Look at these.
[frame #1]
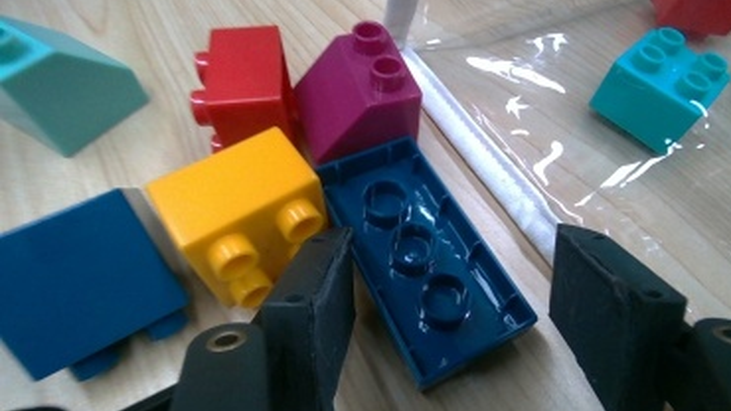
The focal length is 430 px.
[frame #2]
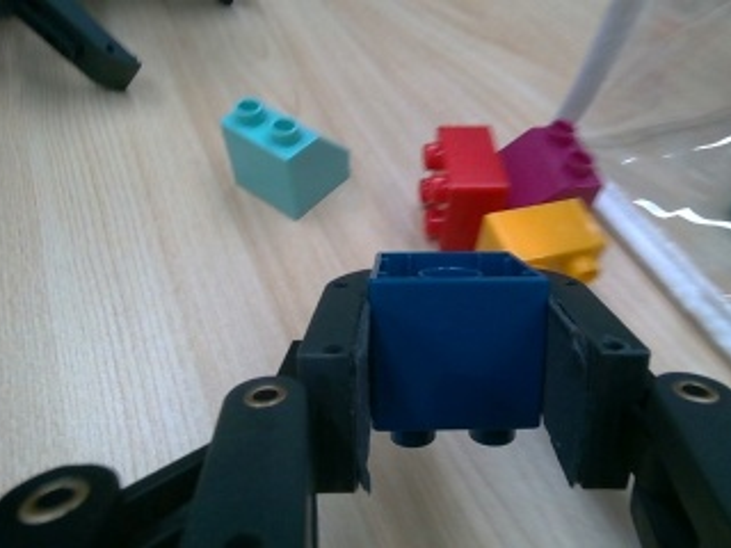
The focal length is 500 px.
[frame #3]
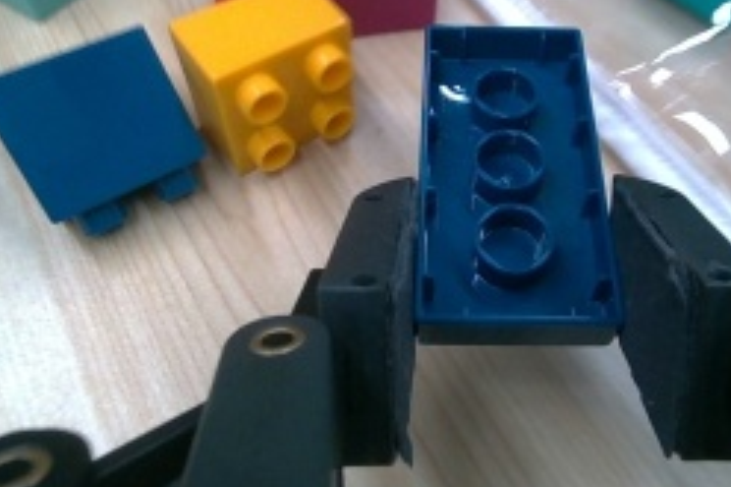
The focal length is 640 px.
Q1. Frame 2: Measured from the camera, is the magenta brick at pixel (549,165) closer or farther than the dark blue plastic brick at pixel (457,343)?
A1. farther

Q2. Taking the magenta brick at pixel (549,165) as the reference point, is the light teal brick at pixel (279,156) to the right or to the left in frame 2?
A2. left

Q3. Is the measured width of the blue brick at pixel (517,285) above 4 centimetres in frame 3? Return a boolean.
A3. false

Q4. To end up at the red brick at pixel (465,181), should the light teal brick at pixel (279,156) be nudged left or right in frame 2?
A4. right

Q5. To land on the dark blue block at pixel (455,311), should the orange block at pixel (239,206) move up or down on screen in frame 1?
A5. down

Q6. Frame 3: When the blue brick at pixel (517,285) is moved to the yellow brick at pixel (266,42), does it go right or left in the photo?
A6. left

